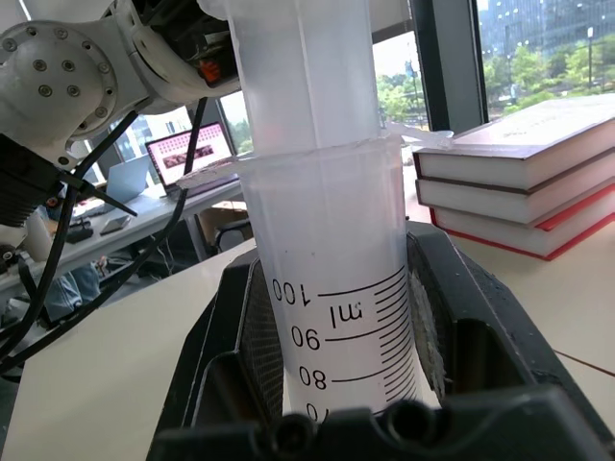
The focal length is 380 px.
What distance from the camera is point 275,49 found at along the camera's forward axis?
0.223 feet

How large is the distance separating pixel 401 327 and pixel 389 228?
2.3 cm

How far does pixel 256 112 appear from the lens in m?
0.075

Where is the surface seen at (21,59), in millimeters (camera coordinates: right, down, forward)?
(-128, -79, 172)

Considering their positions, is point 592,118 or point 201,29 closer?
point 201,29

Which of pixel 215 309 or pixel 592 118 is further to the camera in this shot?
pixel 592 118

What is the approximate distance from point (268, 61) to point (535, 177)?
39.5cm

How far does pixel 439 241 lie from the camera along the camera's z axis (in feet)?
0.257

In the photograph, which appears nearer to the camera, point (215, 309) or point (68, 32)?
point (215, 309)

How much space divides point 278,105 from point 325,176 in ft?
0.054

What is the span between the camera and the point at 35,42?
0.571 ft

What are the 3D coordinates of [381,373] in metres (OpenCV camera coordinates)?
(0.017, 0.031, 0.082)

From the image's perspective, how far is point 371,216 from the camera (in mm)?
73

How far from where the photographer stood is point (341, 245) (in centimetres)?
7.2

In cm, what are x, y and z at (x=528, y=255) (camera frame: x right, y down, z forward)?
(24.5, 2.8, 40.7)

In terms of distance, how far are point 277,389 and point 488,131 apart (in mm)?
517

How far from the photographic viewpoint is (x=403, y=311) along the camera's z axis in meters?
0.082

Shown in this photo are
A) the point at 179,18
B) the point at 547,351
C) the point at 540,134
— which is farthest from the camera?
the point at 540,134

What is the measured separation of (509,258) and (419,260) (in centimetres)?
38.8

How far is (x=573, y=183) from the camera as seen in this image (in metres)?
0.408

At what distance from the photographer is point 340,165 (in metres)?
0.069

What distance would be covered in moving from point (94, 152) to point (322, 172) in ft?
0.709

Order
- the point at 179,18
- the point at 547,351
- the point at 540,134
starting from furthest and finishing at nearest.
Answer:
the point at 540,134 > the point at 179,18 > the point at 547,351
